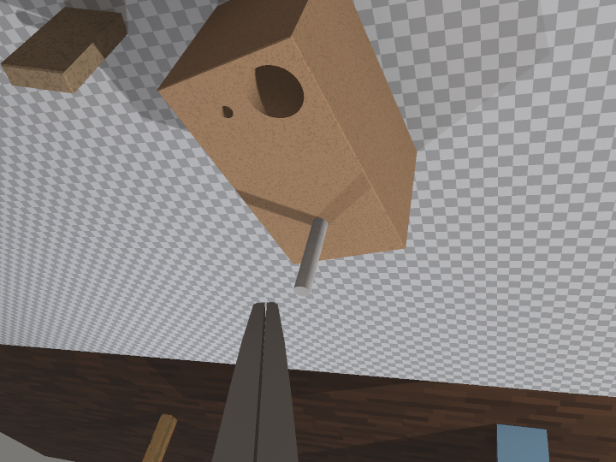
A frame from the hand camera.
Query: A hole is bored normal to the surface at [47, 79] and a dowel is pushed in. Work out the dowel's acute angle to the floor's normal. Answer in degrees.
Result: About 0°
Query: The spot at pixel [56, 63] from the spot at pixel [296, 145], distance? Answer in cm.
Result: About 13 centimetres
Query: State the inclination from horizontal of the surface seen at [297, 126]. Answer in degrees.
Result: About 0°
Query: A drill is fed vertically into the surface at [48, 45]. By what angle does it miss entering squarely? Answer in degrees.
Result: About 90°
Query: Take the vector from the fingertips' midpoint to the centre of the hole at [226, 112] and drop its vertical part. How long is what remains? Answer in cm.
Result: About 4 centimetres
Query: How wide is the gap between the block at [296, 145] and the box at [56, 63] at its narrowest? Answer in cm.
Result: About 6 centimetres
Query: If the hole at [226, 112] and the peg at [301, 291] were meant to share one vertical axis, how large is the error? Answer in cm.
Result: About 8 centimetres
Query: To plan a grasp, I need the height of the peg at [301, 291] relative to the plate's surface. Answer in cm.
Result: About 4 centimetres
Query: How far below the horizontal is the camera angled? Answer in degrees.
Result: About 39°
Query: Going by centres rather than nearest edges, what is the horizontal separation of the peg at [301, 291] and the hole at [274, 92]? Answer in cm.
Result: About 8 centimetres
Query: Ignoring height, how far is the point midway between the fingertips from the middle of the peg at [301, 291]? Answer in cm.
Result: About 6 centimetres
